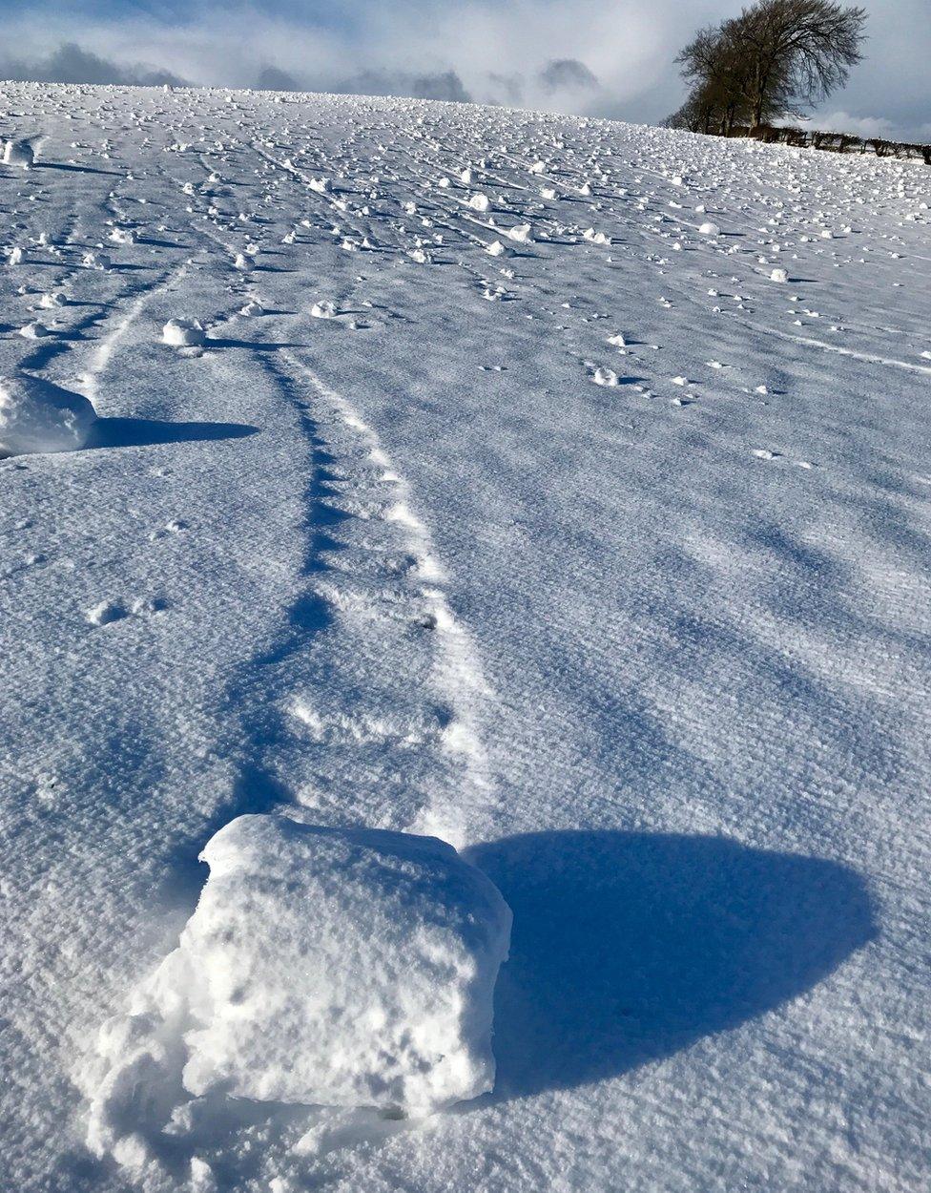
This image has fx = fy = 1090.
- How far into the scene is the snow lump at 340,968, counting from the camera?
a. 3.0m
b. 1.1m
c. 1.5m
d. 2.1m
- c
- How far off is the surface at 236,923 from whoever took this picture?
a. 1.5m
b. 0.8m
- a
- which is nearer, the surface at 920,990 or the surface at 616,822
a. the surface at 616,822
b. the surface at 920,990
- b
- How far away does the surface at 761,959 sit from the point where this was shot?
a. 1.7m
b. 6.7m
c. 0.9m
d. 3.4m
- a
